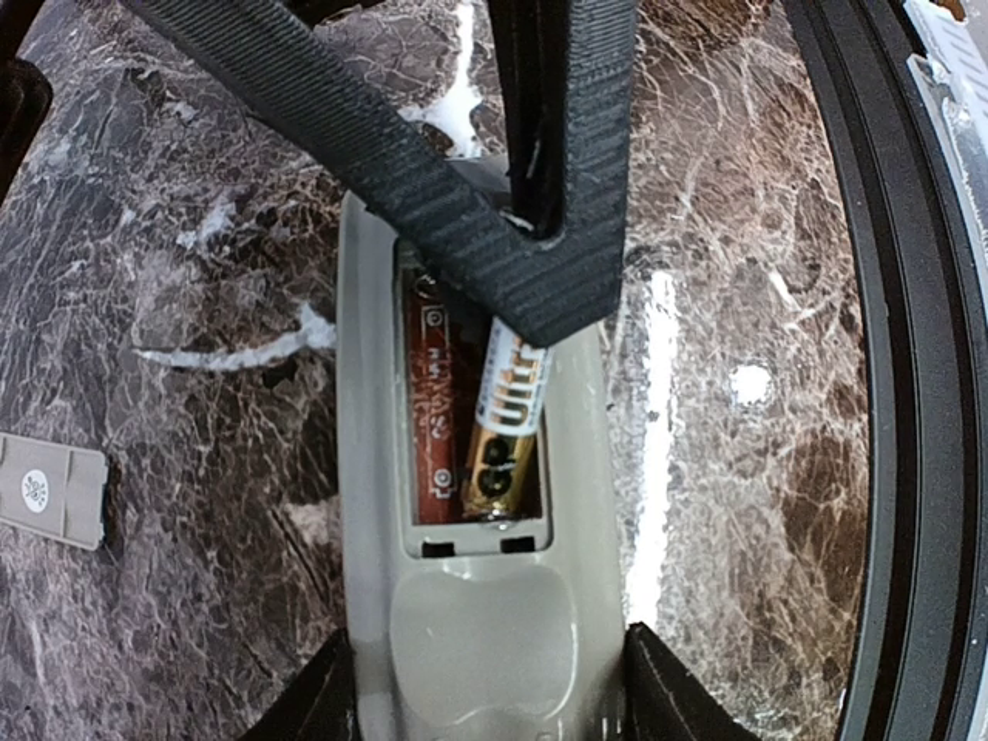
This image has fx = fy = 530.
What is the distance between the camera and the battery at x=508, y=425 (metres)? Reply in plain English.
Roughly 0.082 m from the viewpoint.
what in-plane offset gets the end effector aligned with the remote control at x=479, y=618 in the wrist cam view
In metres, please. Reply in plain English.
Move 0.003 m to the left and 0.019 m up.
How far sideways must you move the gripper to be aligned with the battery at x=508, y=425 (metres)? Reply in plain English.
My estimate is 0.002 m to the right.
